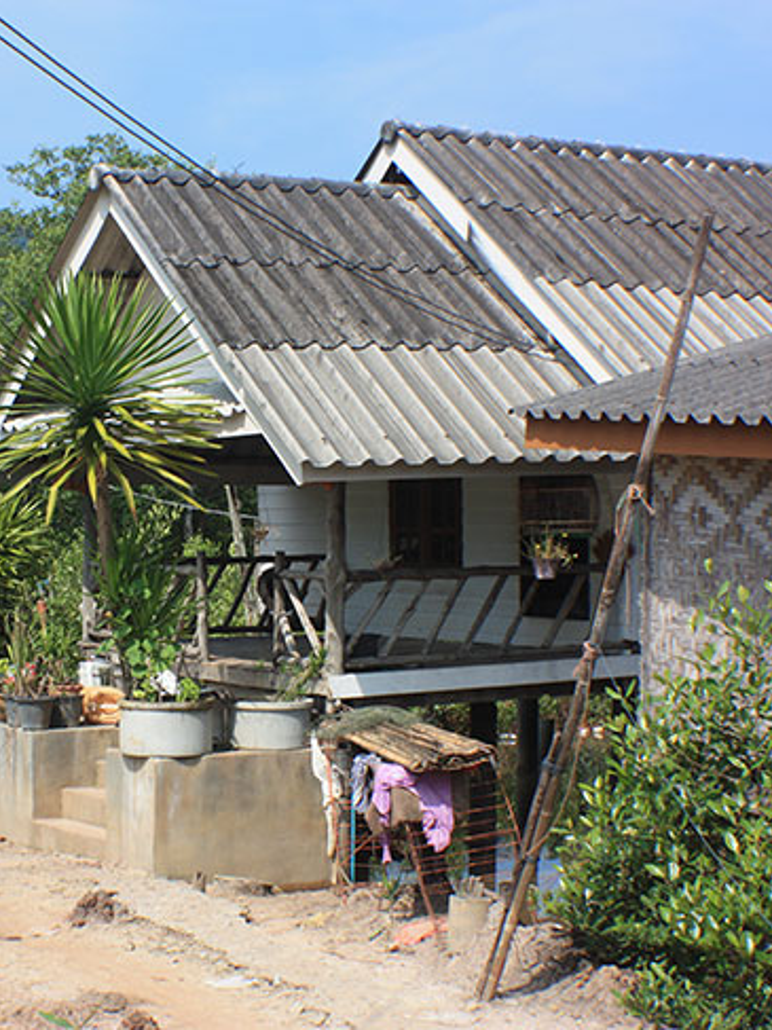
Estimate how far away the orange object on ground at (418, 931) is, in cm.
947.7
